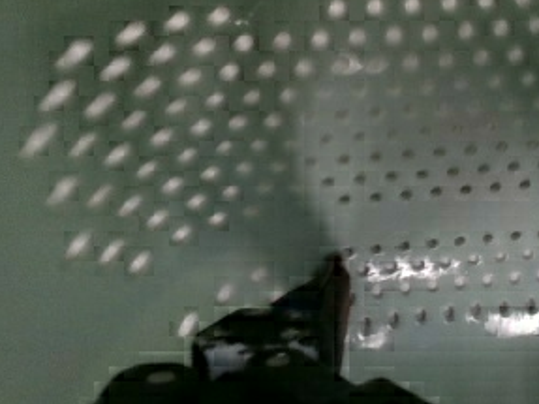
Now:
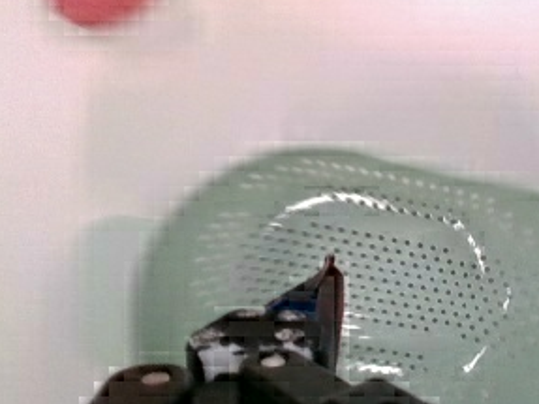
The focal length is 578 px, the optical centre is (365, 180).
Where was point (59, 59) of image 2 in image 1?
out of view
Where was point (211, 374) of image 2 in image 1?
on the gripper
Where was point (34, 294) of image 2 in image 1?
out of view
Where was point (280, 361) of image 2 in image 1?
on the gripper
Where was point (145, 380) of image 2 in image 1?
on the gripper
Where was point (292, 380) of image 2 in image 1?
on the gripper
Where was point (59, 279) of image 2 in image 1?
out of view
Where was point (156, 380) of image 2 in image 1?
on the gripper
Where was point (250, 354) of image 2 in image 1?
on the gripper
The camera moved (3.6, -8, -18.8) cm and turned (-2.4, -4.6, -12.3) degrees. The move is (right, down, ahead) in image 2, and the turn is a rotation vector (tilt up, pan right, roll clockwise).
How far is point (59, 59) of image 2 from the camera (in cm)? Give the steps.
Same point in image 1: out of view, so can't triangulate
Depth ≈ 34.1 cm
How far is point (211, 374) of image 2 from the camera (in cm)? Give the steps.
Same point in image 1: it moves with the camera, so can't triangulate
Depth ≈ 10.5 cm
